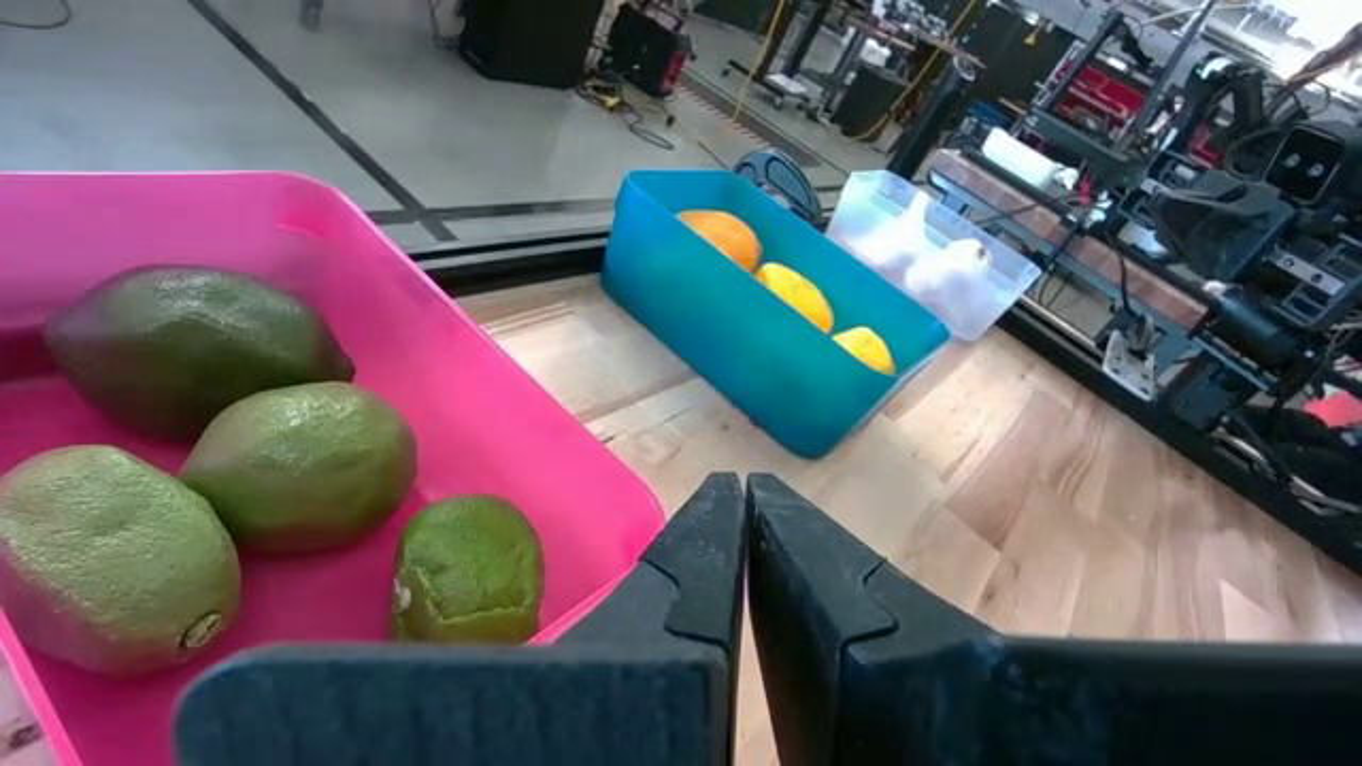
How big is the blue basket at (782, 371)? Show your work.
True size ≈ 17.3 cm
Opposite edges: (623, 185), (881, 401)
Apparent size = √((881 - 623)² + (401 - 185)²) = 336 px
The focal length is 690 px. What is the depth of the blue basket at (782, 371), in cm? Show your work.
Depth = focal length × true size / apparent size = 690 × 17.3 / 336 = 35.5 cm
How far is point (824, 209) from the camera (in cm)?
69.1
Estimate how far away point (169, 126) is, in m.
1.911
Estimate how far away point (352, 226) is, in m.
0.229
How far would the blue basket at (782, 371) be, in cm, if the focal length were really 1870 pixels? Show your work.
Depth = focal length × true size / apparent size = 1870 × 17.3 / 336 = 96.3 cm
